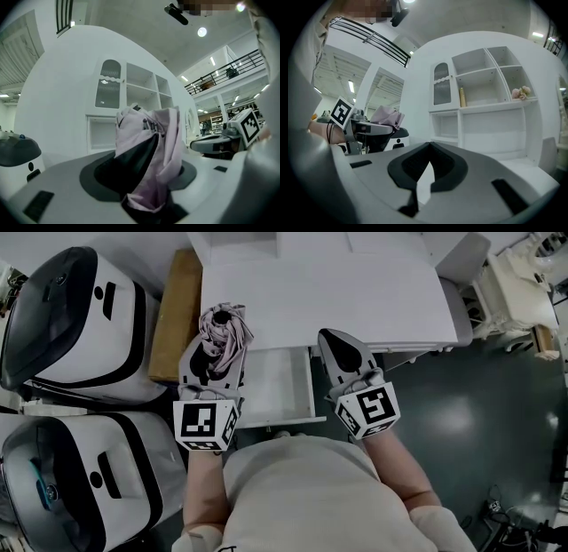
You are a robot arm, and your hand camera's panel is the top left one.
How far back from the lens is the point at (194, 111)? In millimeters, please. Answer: approx. 1796mm
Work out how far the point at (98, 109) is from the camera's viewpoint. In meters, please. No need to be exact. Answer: approx. 0.43m
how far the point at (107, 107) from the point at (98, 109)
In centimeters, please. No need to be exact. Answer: approx. 6cm
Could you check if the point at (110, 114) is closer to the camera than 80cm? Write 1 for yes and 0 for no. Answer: 1
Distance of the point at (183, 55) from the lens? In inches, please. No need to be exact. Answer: approx. 125in
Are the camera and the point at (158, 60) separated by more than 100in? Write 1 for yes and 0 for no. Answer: 0
